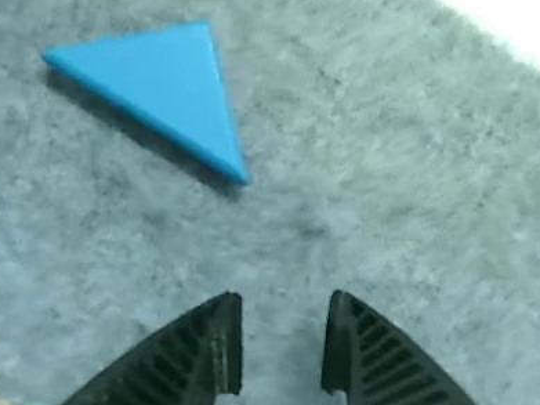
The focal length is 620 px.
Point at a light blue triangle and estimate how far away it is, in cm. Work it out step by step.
Pixel: (158, 86)
Edge pixels: (142, 122), (205, 23)
Size in the image = √((205 - 142)² + (122 - 23)²) = 117 px
Physical size ≈ 2.4 cm
Distance from the camera = focal length · physical size / size in the image = 620 · 2.4 / 117 = 12.7 cm
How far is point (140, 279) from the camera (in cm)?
12.6
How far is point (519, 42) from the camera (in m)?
0.145
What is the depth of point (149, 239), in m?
0.127
